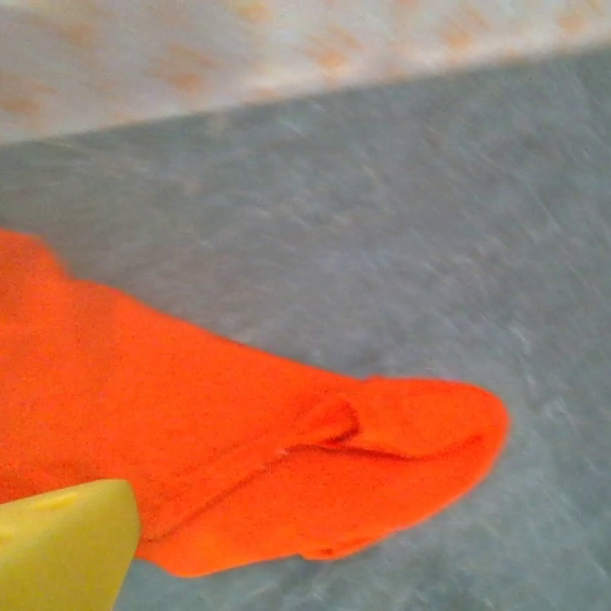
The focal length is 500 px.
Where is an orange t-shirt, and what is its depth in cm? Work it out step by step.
Pixel: (217, 434)
Edges: (160, 566), (235, 342)
Size in pixels = √((235 - 160)² + (566 - 342)²) = 236 px
Real size ≈ 15.7 cm
Depth = focal length · real size / size in pixels = 500 · 15.7 / 236 = 33.3 cm
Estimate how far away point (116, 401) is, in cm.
34.2
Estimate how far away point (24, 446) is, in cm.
30.0
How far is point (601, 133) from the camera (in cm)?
53.4
